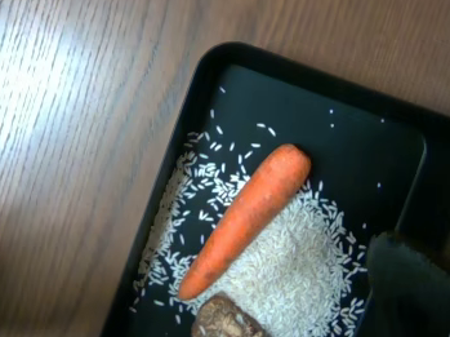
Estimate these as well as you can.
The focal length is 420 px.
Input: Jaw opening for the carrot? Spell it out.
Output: one inch
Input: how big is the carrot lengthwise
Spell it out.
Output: five inches
